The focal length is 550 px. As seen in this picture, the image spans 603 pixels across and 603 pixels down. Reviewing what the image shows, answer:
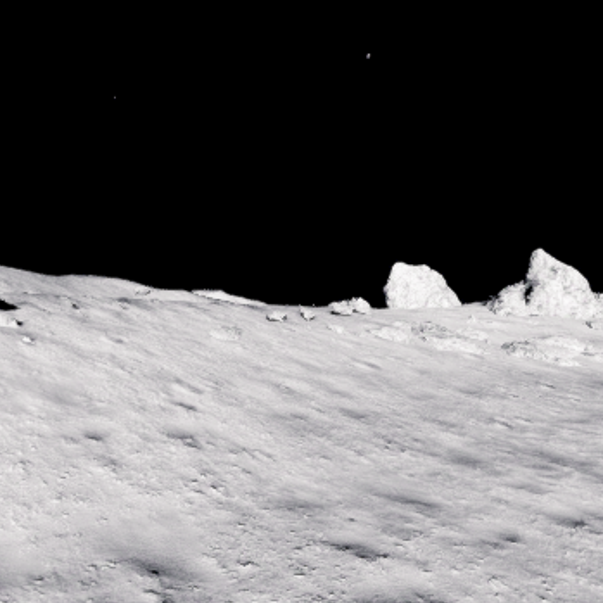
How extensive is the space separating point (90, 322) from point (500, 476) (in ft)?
31.3

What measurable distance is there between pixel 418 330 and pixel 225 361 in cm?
848

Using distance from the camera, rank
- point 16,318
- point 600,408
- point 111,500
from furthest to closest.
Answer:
point 600,408 → point 16,318 → point 111,500

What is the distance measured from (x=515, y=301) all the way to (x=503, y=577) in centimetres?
1831

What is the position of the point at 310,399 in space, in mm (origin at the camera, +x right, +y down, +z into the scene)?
(107, 2027, 12174)

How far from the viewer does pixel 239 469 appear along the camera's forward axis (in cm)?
858

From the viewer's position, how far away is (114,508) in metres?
6.88

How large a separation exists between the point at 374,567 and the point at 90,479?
362cm

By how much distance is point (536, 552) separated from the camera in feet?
25.6

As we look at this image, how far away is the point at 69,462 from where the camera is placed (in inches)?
295

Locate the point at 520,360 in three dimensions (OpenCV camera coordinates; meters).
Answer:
(6.57, 1.67, 18.05)

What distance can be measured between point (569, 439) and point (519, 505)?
4083mm

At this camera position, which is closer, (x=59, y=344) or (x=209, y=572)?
(x=209, y=572)

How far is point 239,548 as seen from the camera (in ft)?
21.6

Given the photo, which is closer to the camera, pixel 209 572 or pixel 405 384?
pixel 209 572

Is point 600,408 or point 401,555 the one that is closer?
point 401,555

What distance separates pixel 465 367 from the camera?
16.5 m

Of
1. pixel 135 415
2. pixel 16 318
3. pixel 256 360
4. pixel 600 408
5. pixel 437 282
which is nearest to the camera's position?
pixel 135 415

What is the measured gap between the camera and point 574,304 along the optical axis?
23.0 metres

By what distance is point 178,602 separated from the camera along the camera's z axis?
5.52 metres

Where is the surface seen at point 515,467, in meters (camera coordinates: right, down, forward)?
(3.73, 2.87, 10.77)

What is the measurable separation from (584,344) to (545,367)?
2836 mm

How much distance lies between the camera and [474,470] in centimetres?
1037
